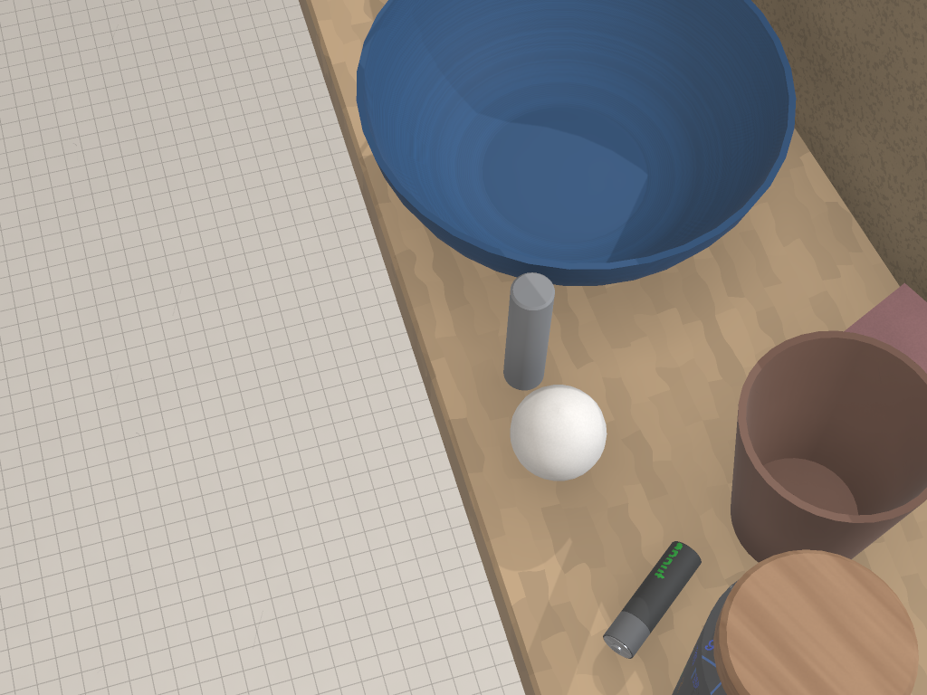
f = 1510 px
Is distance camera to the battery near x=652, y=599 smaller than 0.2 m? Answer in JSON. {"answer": false}
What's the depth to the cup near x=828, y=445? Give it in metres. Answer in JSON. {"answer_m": 0.624}
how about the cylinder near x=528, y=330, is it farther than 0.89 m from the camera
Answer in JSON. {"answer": false}
